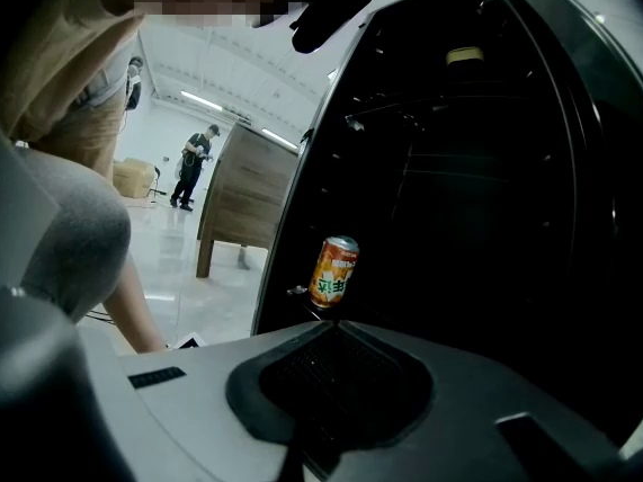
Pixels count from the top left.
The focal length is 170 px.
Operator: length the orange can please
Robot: 126 millimeters.
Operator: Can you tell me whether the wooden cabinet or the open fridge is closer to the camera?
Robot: The open fridge.
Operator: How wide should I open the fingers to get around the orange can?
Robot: 58 millimeters.
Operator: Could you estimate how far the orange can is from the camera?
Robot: 257 millimeters.
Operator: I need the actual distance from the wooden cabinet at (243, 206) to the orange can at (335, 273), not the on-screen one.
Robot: 728 millimeters.
